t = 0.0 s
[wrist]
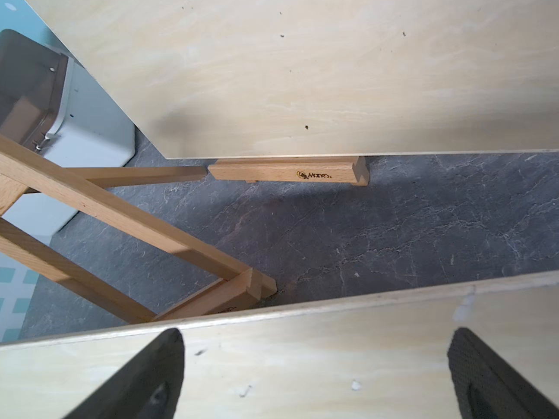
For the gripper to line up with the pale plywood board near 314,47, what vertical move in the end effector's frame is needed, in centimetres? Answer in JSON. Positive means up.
{"up_cm": 7.9}
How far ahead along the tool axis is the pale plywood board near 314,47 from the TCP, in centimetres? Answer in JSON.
{"answer_cm": 16.7}
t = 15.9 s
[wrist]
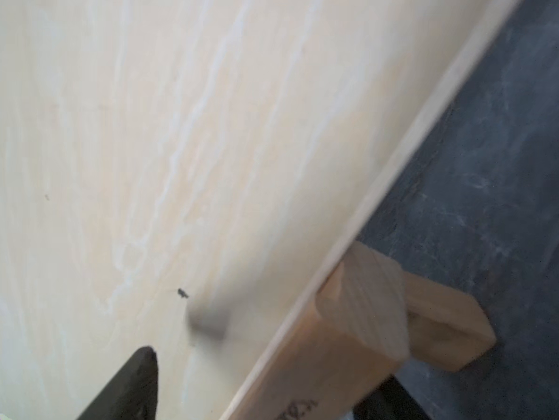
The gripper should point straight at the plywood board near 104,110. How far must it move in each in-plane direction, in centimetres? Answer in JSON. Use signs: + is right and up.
{"right_cm": -3.4, "up_cm": 7.1}
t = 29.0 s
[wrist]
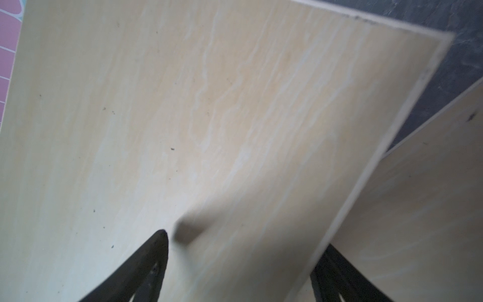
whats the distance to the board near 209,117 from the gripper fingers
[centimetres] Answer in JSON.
{"answer_cm": 6.8}
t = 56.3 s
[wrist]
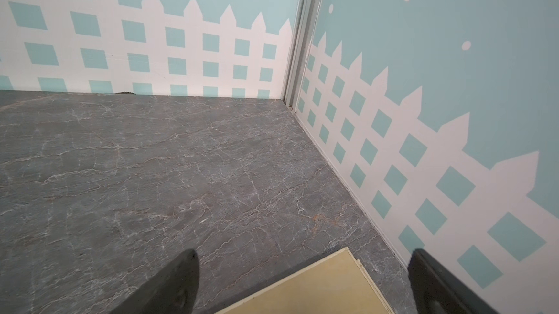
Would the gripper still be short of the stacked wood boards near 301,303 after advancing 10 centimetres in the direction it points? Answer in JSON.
{"answer": false}
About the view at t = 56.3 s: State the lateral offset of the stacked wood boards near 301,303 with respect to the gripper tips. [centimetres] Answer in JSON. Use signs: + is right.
{"right_cm": -0.4}
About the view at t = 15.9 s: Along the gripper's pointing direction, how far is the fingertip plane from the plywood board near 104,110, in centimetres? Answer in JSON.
{"answer_cm": 0.6}
